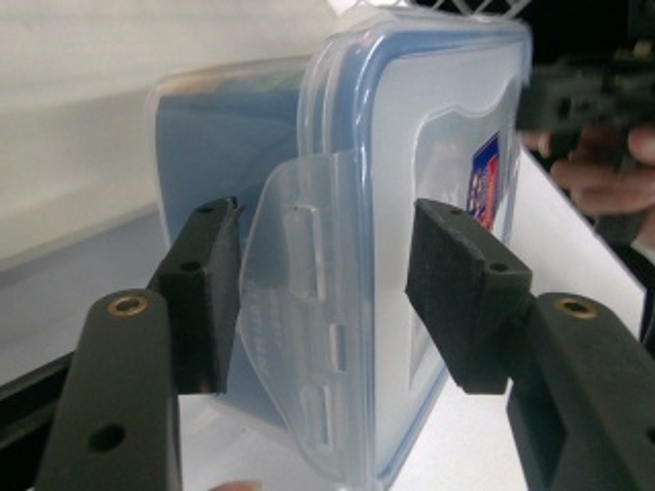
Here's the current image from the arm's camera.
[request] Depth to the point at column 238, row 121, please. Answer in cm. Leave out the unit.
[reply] 11.3
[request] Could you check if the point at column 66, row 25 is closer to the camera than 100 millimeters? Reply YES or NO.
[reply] NO
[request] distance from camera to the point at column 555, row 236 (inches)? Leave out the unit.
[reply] 18.9
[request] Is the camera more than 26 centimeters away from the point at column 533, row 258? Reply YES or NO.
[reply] YES
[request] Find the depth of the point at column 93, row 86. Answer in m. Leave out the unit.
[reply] 0.206
